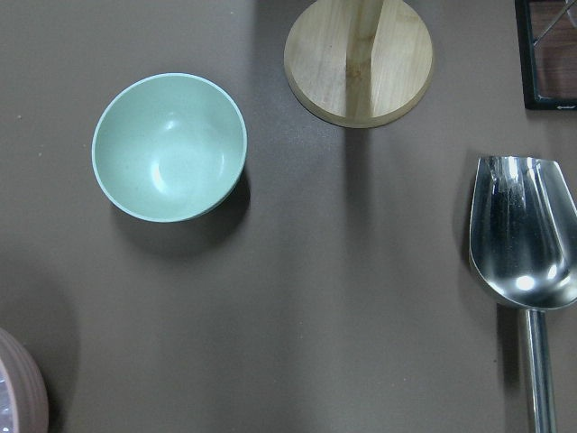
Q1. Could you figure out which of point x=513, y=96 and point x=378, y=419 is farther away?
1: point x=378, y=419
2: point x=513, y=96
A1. 2

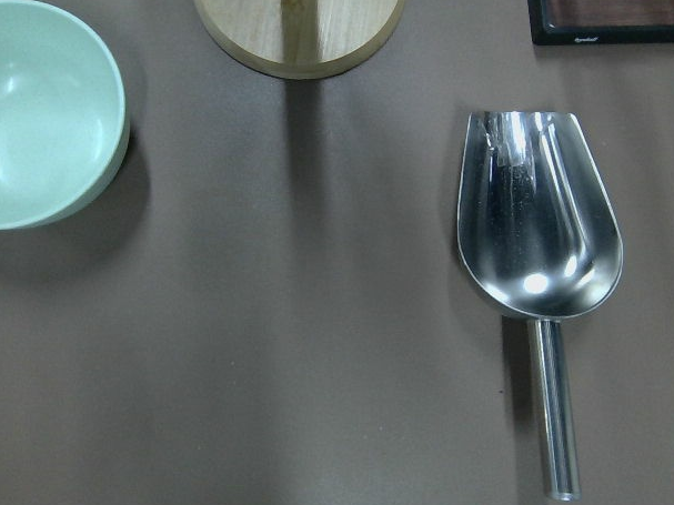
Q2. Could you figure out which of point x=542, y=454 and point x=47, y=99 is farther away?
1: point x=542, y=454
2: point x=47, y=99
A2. 2

